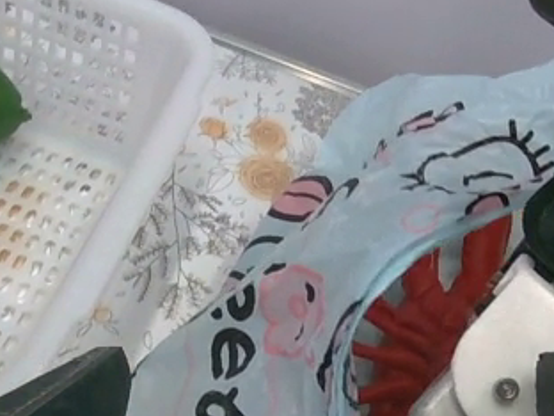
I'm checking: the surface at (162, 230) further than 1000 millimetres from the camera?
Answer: No
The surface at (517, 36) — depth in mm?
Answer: 546
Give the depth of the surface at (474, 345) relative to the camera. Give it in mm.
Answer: 154
